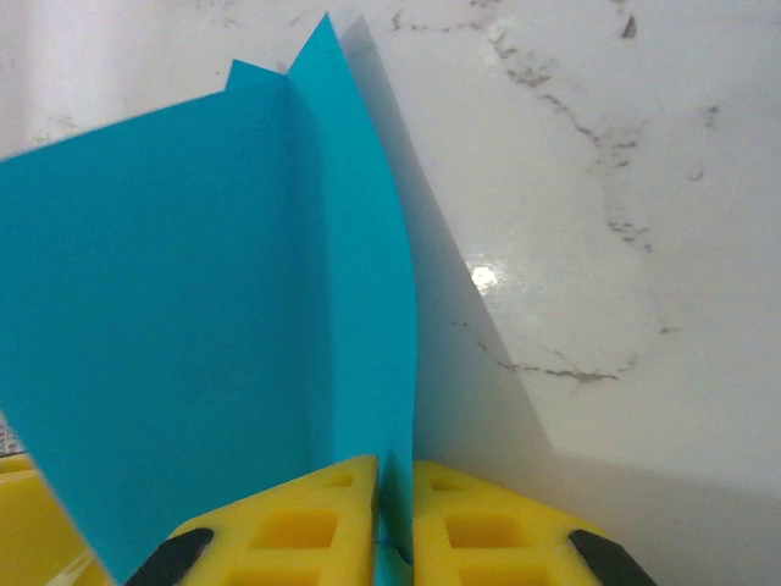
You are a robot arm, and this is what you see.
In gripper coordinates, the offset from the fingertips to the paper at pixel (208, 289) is 4 cm to the left, 3 cm up and 2 cm forward.
